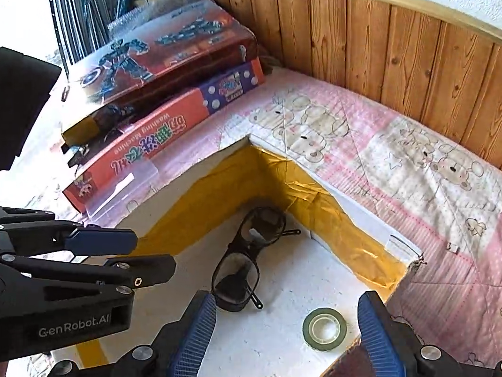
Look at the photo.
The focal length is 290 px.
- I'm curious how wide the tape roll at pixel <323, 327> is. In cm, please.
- around 4.7cm
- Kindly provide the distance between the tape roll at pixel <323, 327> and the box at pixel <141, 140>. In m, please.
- around 0.427m
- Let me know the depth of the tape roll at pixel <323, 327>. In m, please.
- around 0.294m
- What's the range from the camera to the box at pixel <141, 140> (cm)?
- around 45.7cm
